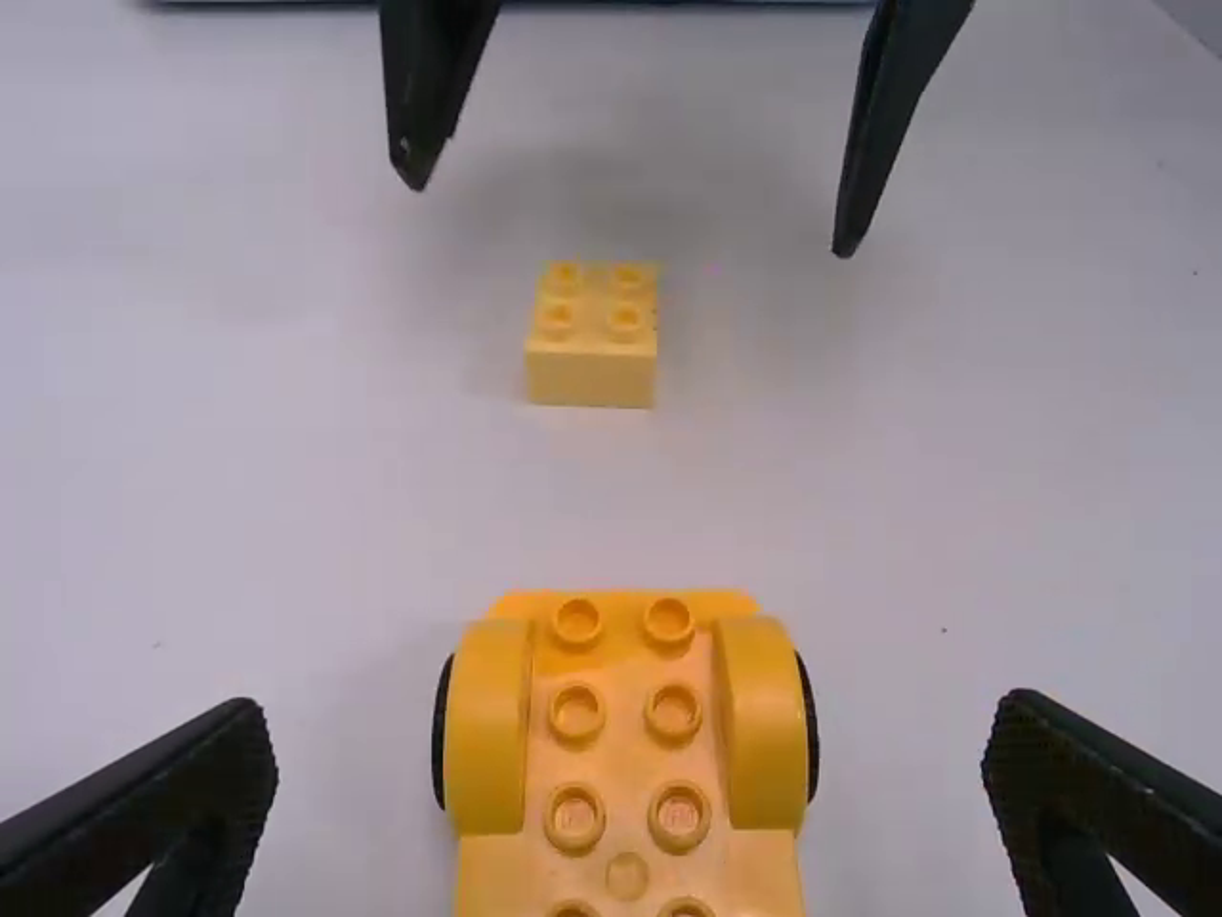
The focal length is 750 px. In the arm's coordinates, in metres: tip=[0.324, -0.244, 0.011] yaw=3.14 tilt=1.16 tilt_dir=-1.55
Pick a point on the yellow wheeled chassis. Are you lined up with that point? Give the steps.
Yellow wheeled chassis: at (631, 822)
Spot straight below the gripper: (640, 798)
Error right in the image ≈ -0.001 m
Error up in the image ≈ -0.003 m
Image right, in the arm's axes = (cos(yaw), sin(yaw)) = (cos(3.14), sin(3.14)) = (-1.000, 0.002)
Image up, in the arm's axes = (-sin(yaw), cos(yaw)) = (-0.002, -1.000)
Move = error right × image right + error up × image up = -0.001 × (-1.000, 0.002) + (-0.003) × (-0.002, -1.000) = (0.001, 0.003) m
New position = tip + move = (0.324, -0.244) + (0.001, 0.003) = (0.325, -0.241) m
Distance to move = √(0.001² + 0.003²) = 0.003 m
Lined up (within 0.02 m)? 0.003 < 0.02, so yes
